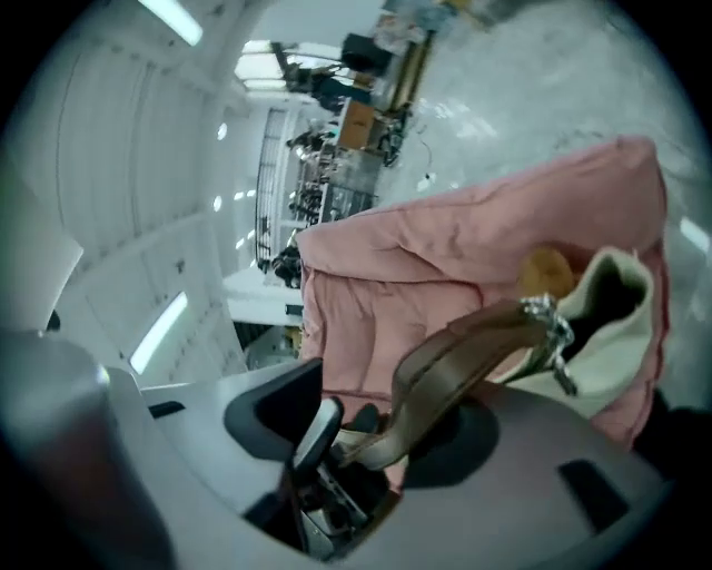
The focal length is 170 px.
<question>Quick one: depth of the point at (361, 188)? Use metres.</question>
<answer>2.396</answer>
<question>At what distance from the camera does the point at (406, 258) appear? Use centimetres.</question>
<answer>35.5</answer>
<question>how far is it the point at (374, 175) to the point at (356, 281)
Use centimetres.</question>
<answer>244.9</answer>
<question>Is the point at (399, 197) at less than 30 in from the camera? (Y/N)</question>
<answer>N</answer>
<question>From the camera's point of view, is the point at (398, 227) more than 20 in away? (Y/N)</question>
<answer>N</answer>
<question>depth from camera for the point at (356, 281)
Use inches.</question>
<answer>18.5</answer>
